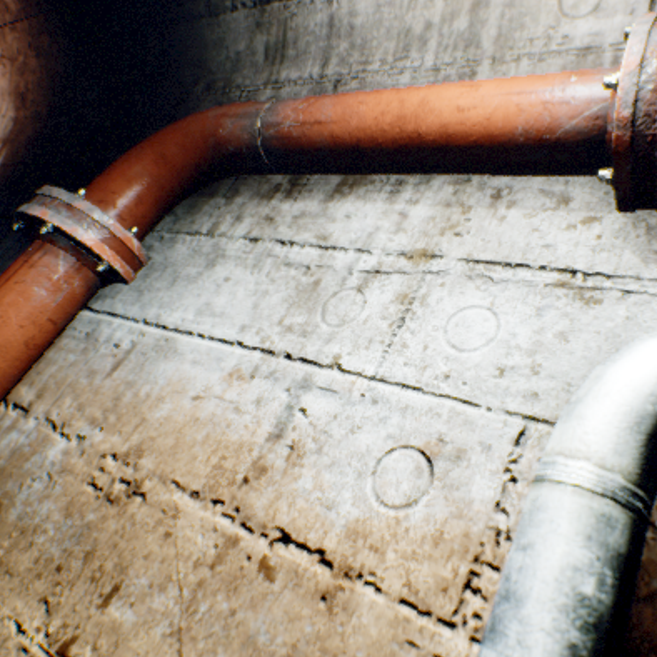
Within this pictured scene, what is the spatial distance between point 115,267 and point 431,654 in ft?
4.41

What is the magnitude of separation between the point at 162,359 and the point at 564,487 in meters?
1.08

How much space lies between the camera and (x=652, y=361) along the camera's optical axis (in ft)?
2.16

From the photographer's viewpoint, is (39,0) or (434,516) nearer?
(434,516)

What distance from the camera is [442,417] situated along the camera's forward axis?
954mm

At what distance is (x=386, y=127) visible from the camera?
51.2 inches

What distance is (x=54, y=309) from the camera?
64.3 inches

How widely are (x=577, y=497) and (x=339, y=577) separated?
0.43 metres

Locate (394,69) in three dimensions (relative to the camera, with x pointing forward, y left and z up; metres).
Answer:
(1.63, -0.21, 0.80)

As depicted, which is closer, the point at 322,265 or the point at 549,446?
the point at 549,446

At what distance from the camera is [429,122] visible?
122 cm

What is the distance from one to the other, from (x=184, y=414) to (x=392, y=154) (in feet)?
2.62

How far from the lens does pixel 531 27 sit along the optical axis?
4.50 feet

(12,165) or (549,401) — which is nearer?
(549,401)

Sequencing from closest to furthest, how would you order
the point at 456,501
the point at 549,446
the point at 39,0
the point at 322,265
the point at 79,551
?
the point at 549,446 → the point at 456,501 → the point at 79,551 → the point at 322,265 → the point at 39,0

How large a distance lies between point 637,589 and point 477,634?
226 millimetres

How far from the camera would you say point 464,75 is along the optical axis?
1466 millimetres

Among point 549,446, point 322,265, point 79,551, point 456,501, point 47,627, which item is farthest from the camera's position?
point 322,265

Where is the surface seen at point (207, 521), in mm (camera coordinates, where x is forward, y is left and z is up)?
(1063, 220, -366)

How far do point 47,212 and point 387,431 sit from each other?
3.90ft

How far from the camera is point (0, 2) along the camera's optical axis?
3.13m

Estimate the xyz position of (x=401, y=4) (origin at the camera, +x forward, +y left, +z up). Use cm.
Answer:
(164, -23, 101)

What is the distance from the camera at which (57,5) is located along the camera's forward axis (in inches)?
111
